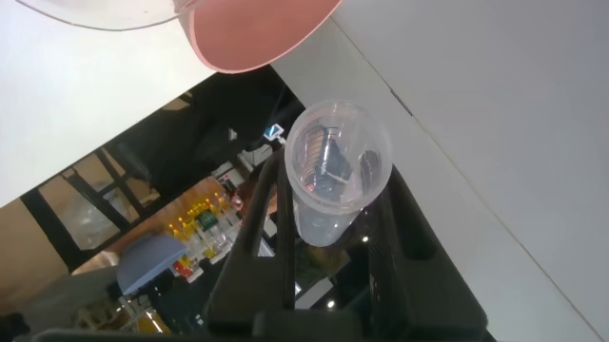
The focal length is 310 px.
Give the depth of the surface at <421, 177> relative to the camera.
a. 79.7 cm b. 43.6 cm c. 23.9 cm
b. 43.6 cm
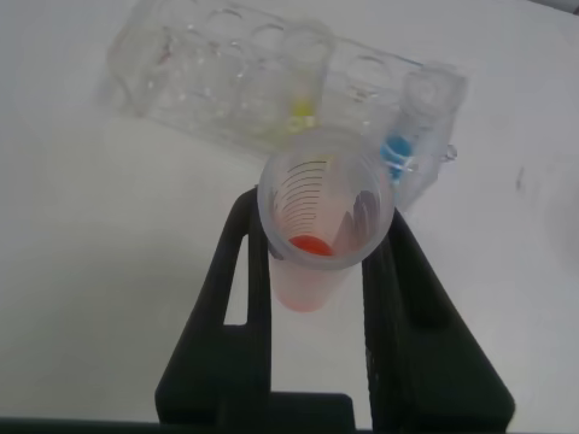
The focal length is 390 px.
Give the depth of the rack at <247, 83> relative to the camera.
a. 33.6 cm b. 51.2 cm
a. 33.6 cm
